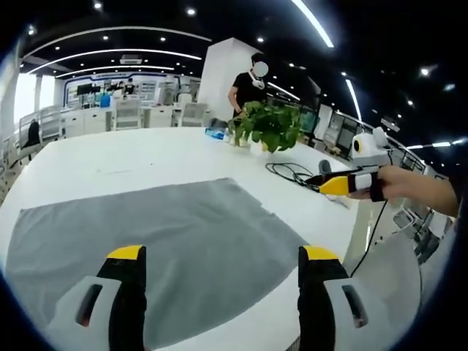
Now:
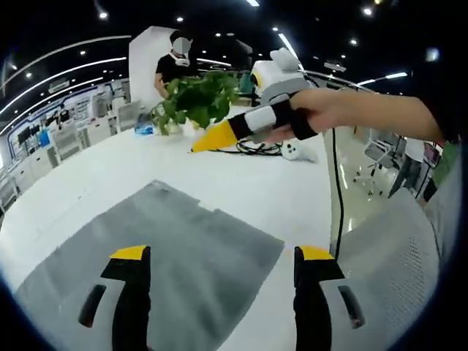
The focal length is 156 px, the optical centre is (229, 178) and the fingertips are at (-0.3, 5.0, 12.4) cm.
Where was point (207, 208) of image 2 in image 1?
[267, 210]
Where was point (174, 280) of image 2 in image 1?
[235, 249]
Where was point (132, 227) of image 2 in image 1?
[206, 203]
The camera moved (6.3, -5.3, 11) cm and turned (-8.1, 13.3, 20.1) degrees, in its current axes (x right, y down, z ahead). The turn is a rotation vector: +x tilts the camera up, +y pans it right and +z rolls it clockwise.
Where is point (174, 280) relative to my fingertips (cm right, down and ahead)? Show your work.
Match in image 1: (235, 249)
Lens distortion: too large to triangulate
Depth by eye ~ 17.7 cm
Right of the camera ~ -7.8 cm
Down from the camera ~ 14.6 cm
From the fingertips = (right, down, depth) - fingertips = (-7.8, 14.6, 17.7) - (-0.3, 5.0, 12.4) = (-7.5, 9.6, 5.3) cm
Would closing now pinch that exact spot? no
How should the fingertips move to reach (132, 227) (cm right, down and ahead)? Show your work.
Match in image 1: (206, 203)
Lens distortion: too large to triangulate
Depth by eye ~ 25.0 cm
Right of the camera ~ -18.8 cm
Down from the camera ~ 9.5 cm
From the fingertips = (right, down, depth) - fingertips = (-18.8, 9.5, 25.0) - (-0.3, 5.0, 12.4) = (-18.5, 4.5, 12.6) cm
Would closing now pinch that exact spot? no
